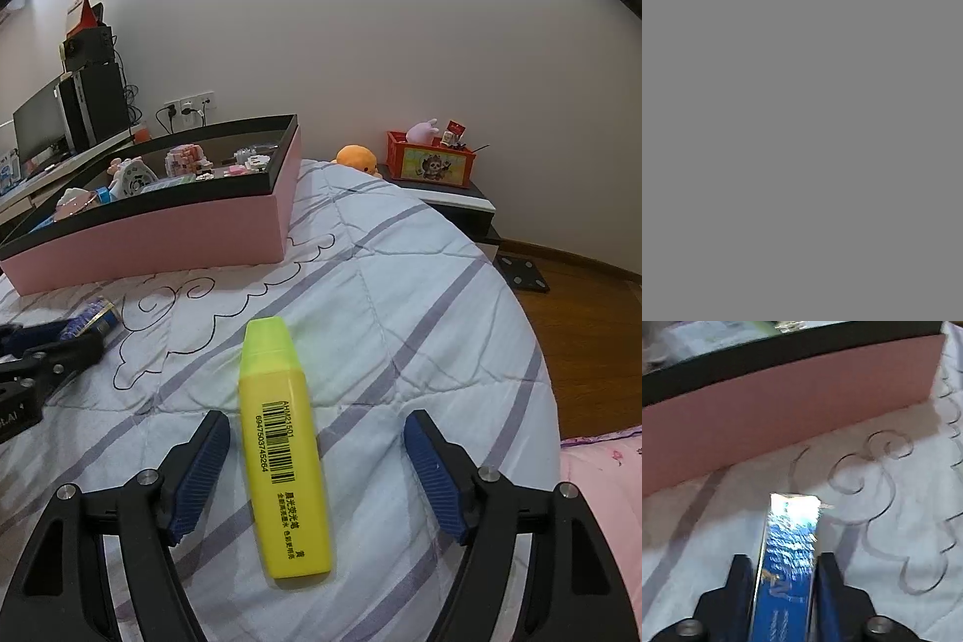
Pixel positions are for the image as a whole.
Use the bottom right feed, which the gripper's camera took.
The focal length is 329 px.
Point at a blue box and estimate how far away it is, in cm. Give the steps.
Location: (785, 583)
Endpoints: (754, 594), (811, 604)
Size in pixels = sqrt((811 - 754)^2 + (604 - 594)^2) = 58 px
True size: about 1.8 cm
Distance = focal length * true size / size in pixels = 329 * 1.8 / 58 = 10.2 cm
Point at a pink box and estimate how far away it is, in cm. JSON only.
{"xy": [703, 444], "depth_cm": 13.1}
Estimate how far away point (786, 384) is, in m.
0.128
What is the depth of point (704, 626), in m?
0.076
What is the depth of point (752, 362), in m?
0.116
